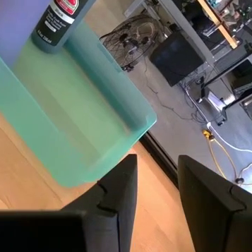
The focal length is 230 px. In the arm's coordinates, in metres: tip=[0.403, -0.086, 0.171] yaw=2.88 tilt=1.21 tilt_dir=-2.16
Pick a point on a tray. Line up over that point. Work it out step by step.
Tray: at (76, 121)
Going straight down, the gripper lands at: (21, 245)
Offset right in the image: about 0.023 m
Offset up in the image: about 0.176 m
Image right, in the arm's axes = (cos(yaw), sin(yaw)) = (cos(2.88), sin(2.88)) = (-0.966, 0.259)
Image up, in the arm's axes = (-sin(yaw), cos(yaw)) = (-0.259, -0.966)
Move = offset right * image right + offset up * image up = 0.023 * (-0.966, 0.259) + 0.176 * (-0.259, -0.966) = (-0.068, -0.164) m
New position = tip + move = (0.403, -0.086) + (-0.068, -0.164) = (0.335, -0.250) m
Length of the move = sqrt((-0.068)^2 + (-0.164)^2) = 0.178 m
Lined up before the move (within 0.02 m)? 0.178 >= 0.02, so no
